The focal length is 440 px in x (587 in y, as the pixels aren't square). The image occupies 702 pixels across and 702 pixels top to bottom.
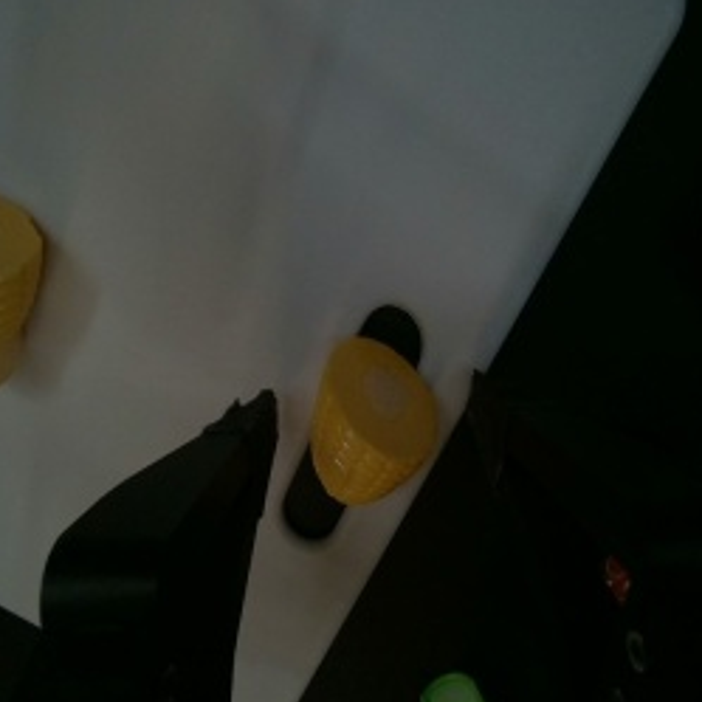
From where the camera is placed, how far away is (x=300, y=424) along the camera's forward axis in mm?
167

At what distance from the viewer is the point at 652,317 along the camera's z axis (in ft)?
0.487

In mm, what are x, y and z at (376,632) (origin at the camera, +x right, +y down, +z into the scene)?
(11, 92, 192)

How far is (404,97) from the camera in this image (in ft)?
0.449

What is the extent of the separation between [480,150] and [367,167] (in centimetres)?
3.6

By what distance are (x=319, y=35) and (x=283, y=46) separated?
0.012 metres

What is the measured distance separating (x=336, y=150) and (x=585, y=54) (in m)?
0.076

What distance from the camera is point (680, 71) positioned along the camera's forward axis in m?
0.128

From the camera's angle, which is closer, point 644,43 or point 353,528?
point 644,43

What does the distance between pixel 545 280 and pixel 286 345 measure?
0.298 feet

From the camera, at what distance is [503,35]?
0.424 feet

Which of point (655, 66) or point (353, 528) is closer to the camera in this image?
point (655, 66)

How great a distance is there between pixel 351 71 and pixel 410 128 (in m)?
0.022

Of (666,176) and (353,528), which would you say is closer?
(666,176)

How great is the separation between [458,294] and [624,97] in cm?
6.4

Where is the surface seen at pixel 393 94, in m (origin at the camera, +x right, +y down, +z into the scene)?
(0.013, -0.060, 0.137)

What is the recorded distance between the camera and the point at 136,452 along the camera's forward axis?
0.181 metres

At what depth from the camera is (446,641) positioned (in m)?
0.191

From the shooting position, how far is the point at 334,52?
0.445ft

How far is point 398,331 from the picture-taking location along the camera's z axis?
6.11 inches

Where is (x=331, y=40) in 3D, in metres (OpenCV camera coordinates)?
(-0.006, -0.071, 0.135)
